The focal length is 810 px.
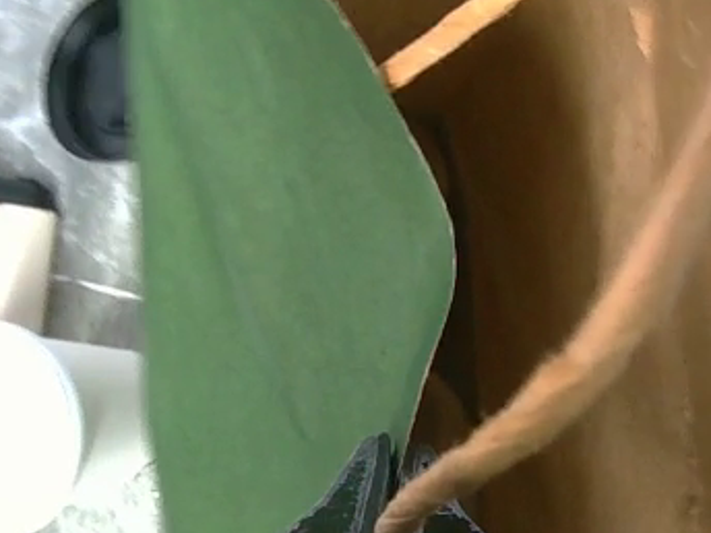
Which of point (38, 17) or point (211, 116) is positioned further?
point (38, 17)

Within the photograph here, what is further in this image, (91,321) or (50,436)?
(91,321)

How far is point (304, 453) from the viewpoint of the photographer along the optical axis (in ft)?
0.523

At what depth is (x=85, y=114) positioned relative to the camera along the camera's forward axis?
0.462 m

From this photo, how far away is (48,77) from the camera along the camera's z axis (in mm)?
463

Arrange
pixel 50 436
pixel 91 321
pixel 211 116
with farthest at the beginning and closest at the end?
1. pixel 91 321
2. pixel 50 436
3. pixel 211 116

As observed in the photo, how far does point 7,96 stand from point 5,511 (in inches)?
10.18

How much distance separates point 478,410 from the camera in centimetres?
33.7

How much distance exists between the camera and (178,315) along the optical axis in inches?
6.99

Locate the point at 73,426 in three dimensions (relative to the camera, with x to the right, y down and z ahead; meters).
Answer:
(-0.112, 0.065, 0.329)

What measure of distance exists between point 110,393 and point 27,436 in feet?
0.158

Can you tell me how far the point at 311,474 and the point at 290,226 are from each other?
0.160ft

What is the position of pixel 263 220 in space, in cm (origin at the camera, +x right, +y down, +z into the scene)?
(-1.7, -0.8, 15.4)

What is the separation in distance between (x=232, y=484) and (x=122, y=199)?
31.3 centimetres

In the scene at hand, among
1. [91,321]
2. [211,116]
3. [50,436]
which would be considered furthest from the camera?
[91,321]

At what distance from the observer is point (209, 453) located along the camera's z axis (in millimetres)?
176

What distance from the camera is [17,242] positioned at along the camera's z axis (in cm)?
45.1

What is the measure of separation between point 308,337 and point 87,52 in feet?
1.189

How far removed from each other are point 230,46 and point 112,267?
334 mm

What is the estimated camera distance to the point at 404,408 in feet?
0.468

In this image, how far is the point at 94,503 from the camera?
1.475ft

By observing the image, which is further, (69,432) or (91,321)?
(91,321)

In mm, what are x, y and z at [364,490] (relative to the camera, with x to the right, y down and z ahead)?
(1, 32, 112)
